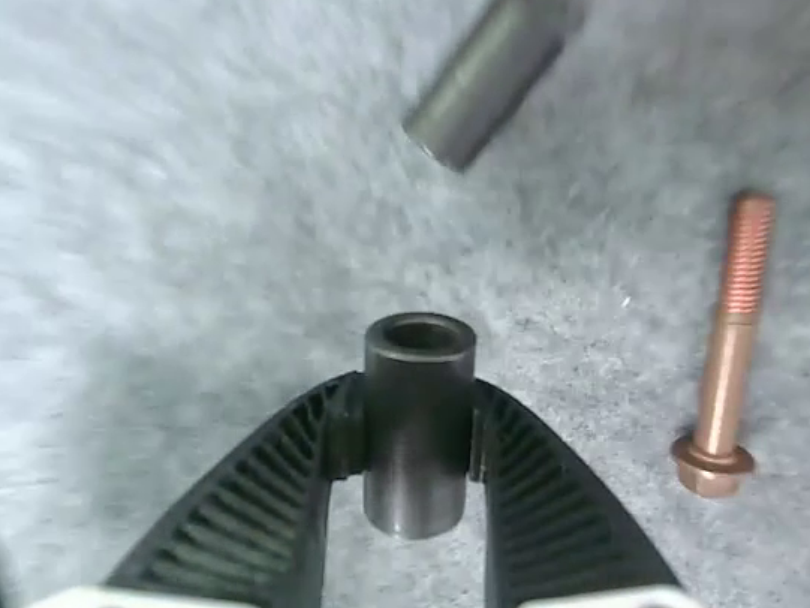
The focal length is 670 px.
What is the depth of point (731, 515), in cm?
19.0
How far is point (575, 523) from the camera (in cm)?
9.2
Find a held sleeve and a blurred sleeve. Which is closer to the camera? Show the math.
Held sleeve: pixel (419, 361), depth ≈ 10.9 cm
Blurred sleeve: pixel (490, 69), depth ≈ 13.6 cm
Depths: 10.9 < 13.6
Answer: held sleeve
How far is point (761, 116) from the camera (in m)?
0.151
